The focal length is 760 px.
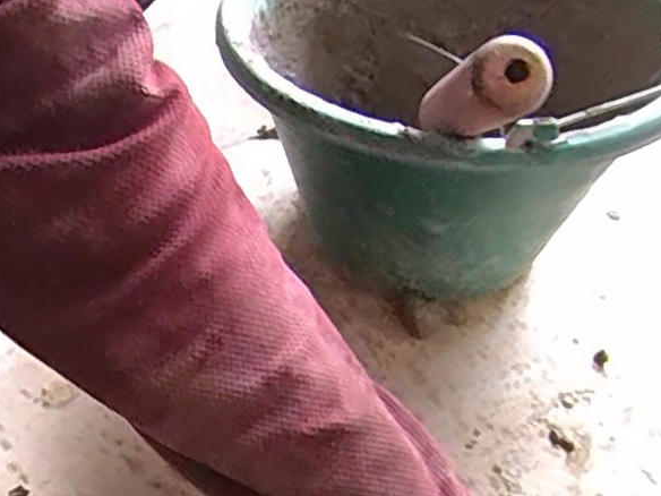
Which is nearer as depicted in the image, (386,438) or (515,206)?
(386,438)

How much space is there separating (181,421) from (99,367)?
34mm

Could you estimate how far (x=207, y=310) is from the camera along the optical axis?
10.31 inches

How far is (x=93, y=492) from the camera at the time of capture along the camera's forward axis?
1.358 feet

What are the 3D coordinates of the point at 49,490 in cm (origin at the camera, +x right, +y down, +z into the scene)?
(-15.5, 13.4, 41.5)

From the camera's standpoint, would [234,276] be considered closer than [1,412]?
Yes

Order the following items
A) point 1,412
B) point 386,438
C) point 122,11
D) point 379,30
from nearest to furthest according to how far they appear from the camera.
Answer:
point 122,11 < point 386,438 < point 1,412 < point 379,30

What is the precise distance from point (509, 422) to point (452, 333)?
69mm

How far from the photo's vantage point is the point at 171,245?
0.256 m

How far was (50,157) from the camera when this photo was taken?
235 millimetres

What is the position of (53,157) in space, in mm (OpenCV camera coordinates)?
(-87, -28, 235)

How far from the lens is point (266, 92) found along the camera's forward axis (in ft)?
1.270

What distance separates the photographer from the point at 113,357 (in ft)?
0.836

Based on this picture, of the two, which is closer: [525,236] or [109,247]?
[109,247]

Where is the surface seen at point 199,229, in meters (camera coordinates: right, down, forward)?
(-0.045, -0.006, 0.261)

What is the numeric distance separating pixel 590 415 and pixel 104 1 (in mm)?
364

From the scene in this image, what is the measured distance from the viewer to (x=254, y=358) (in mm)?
268

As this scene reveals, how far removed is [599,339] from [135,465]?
29.8 cm

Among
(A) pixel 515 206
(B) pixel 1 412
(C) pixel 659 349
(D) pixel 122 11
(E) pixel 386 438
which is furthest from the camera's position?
(C) pixel 659 349

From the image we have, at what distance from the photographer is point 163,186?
252 mm

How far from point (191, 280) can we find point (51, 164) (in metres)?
0.060

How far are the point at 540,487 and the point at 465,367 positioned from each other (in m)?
0.085

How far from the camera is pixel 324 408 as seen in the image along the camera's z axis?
27.7cm
